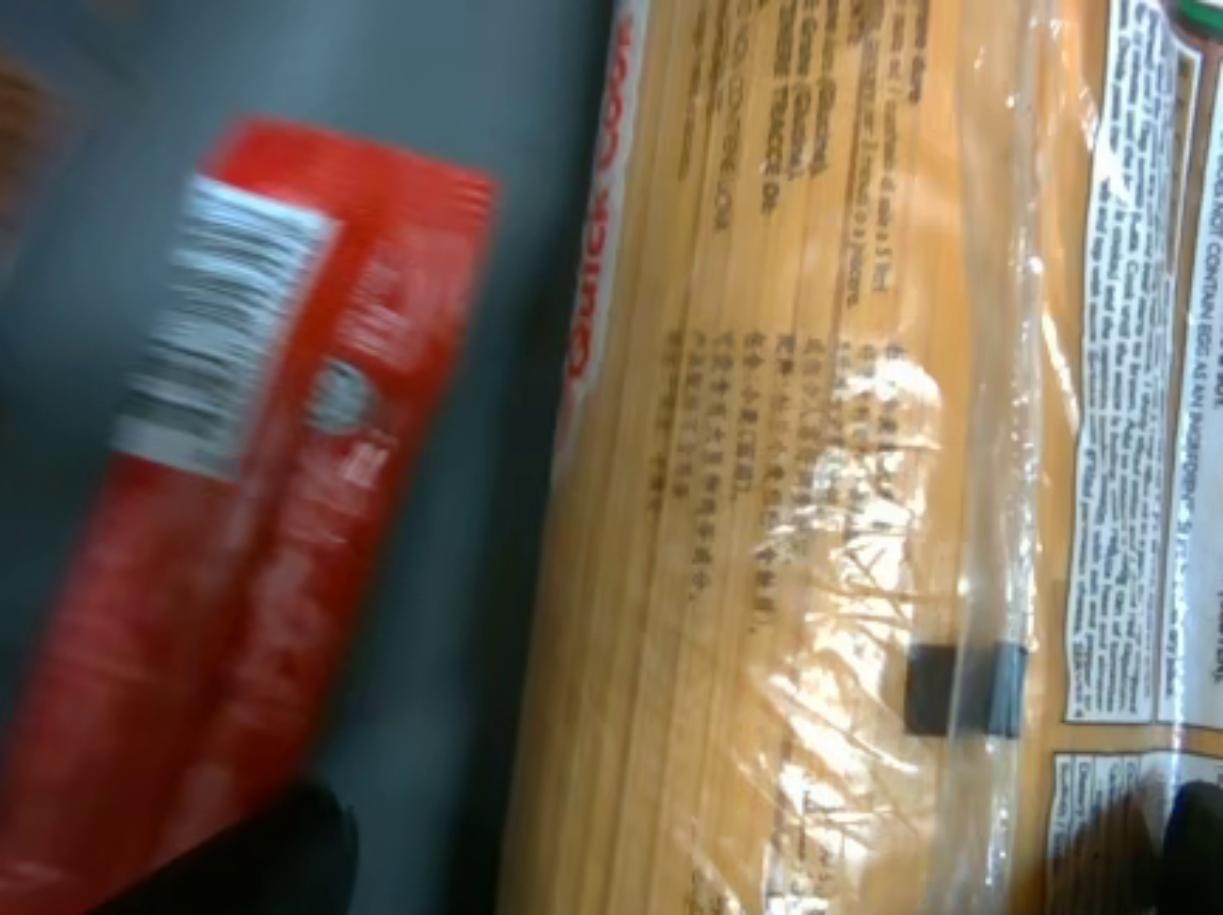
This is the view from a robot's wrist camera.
> Give your best guess for how wide the barcode seen at (249, 241) is. Reply in plain English.
Probably around 1.3 centimeters.
> I want to know how far the barcode seen at (249, 241) is from the camera. Reply in plain English.
Depth: 10.2 centimeters.
> Along whichever side is longest, how long is the barcode seen at (249, 241)? Reply in plain English.
Somewhere around 3.1 centimeters.
